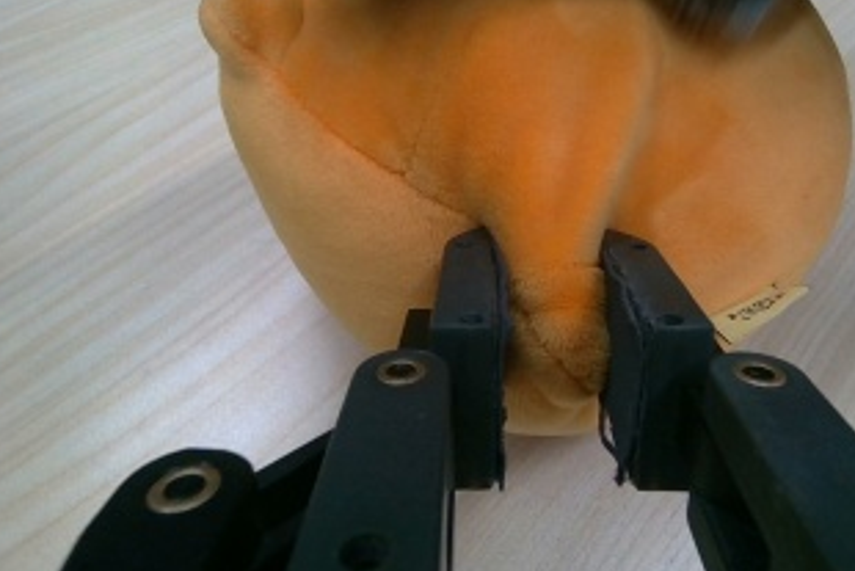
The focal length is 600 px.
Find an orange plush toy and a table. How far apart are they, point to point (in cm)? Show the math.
Orange plush toy: pixel (519, 128), depth ≈ 9.1 cm
Table: pixel (78, 194), depth ≈ 18.9 cm
Offset across the image ≈ 13.6 cm
Depth offset = 18.9 - 9.1 = 9.8 cm
Total distance = sqrt(offset across the image^2 + depth offset^2) = sqrt(13.6^2 + 9.8^2) = 16.8 cm
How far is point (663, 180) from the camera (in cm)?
9.9
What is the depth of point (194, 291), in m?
0.172
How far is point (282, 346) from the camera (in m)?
0.165
